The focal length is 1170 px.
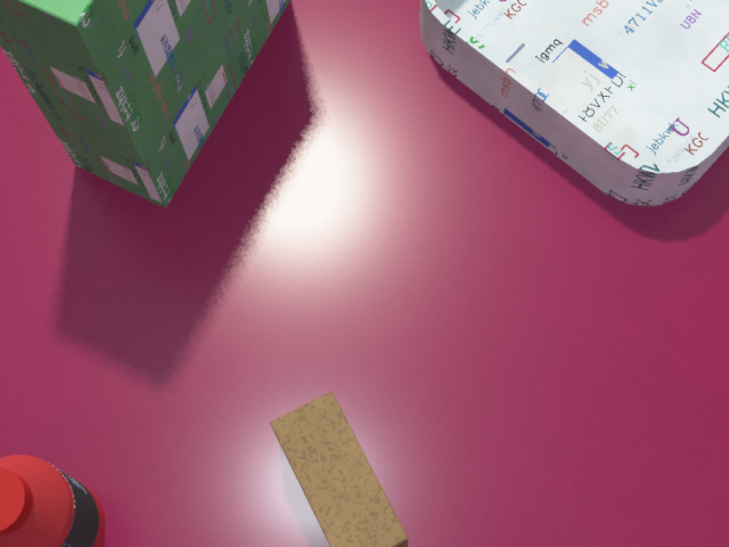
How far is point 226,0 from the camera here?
2.082ft

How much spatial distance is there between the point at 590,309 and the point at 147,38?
0.287 m

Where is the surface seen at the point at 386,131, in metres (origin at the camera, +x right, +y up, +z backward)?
(0.013, 0.085, -0.701)

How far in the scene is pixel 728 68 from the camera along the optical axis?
27.78 inches

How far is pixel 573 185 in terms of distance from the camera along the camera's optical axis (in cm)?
68.7

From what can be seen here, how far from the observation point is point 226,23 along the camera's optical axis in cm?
64.9

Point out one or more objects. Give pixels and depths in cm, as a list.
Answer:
- bottle (29, 506): 53.3 cm

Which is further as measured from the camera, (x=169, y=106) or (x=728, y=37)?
(x=728, y=37)

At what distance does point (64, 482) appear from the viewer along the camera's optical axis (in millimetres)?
562

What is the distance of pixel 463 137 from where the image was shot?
0.699m

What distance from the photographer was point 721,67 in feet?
2.316

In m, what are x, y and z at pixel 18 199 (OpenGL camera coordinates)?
(-0.207, 0.044, -0.693)

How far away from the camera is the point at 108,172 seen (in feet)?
2.221

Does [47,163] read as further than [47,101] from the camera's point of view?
Yes

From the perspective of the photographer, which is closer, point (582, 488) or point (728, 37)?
point (582, 488)

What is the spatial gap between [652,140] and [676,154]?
0.052ft

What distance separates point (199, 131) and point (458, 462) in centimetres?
24.3

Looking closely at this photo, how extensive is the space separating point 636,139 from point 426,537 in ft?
0.862
